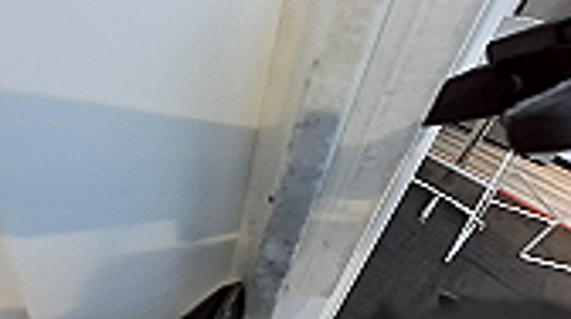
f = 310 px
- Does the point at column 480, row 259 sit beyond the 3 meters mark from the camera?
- No
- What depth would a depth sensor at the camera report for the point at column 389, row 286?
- About 1.38 meters
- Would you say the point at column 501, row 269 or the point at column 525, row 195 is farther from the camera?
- The point at column 525, row 195
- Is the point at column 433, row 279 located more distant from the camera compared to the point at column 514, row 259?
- No
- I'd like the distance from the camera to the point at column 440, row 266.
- About 1.54 meters
